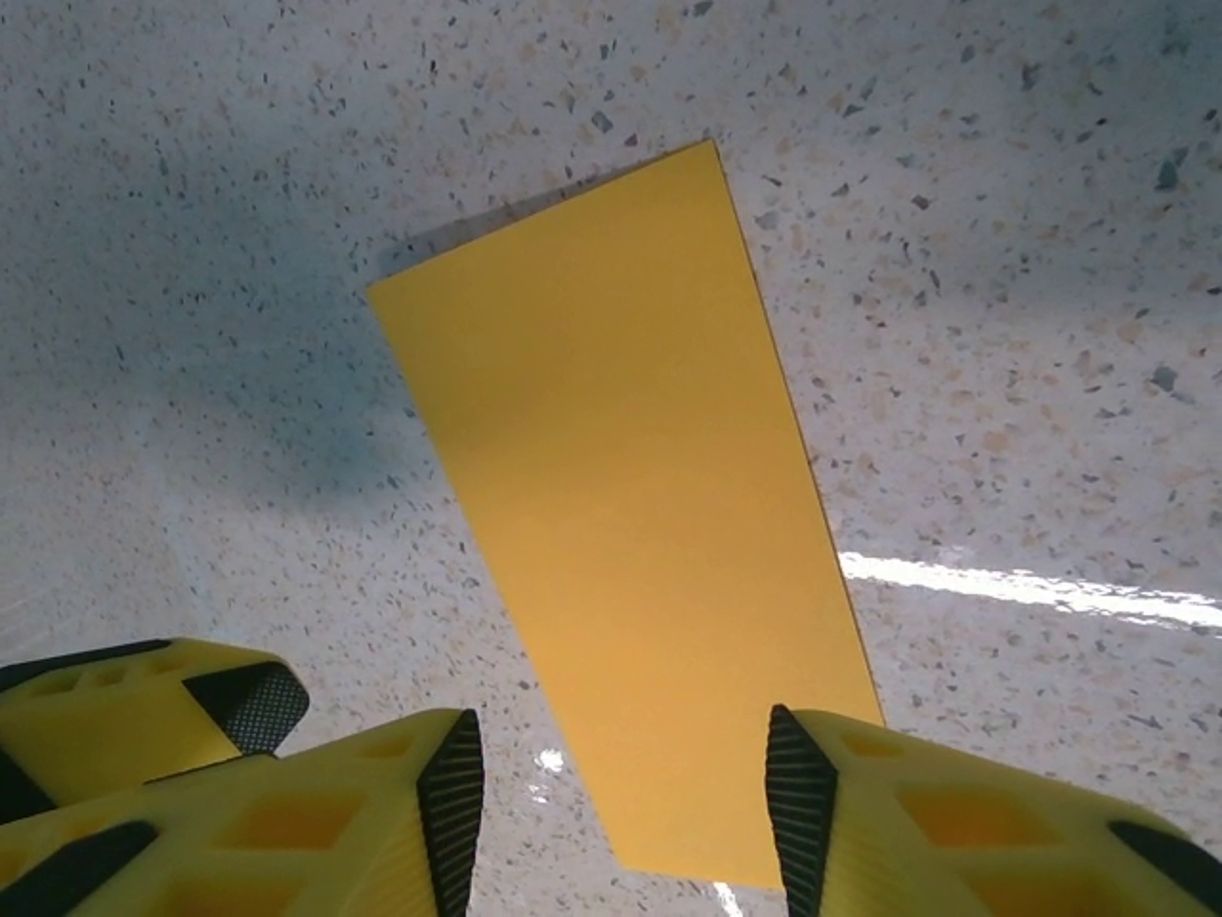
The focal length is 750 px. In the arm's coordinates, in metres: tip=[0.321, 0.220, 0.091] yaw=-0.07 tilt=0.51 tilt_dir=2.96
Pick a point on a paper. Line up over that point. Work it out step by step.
Paper: at (587, 358)
Going straight down, the gripper lands at: (811, 493)
Error right in the image ≈ -0.055 m
Error up in the image ≈ 0.022 m
Image right, in the arm's axes = (cos(yaw), sin(yaw)) = (cos(-0.07), sin(-0.07)) = (0.998, -0.070)
Image up, in the arm's axes = (-sin(yaw), cos(yaw)) = (0.070, 0.998)
Move = error right × image right + error up × image up = -0.055 × (0.998, -0.070) + 0.022 × (0.070, 0.998) = (-0.053, 0.026) m
Goal = tip + move = (0.321, 0.220) + (-0.053, 0.026) = (0.268, 0.246) m
Distance to move = √((-0.053)² + 0.026²) = 0.059 m
Lined up to begin with (within 0.02 m)? 0.059 ≥ 0.02, so no
